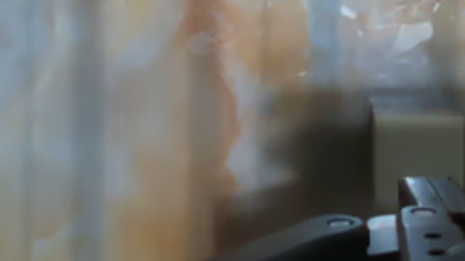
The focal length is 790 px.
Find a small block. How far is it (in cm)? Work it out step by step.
Position in the image: (416, 133)
Edge pixels: (372, 158), (464, 158)
Span in pixels = 464 − 372 = 92 px
True span ≈ 3.1 cm
Depth = focal length × true span / span in pixels = 790 × 3.1 / 92 = 26.6 cm
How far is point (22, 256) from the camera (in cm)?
30.6
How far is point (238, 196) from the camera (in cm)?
30.2
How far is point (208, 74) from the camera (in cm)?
30.2
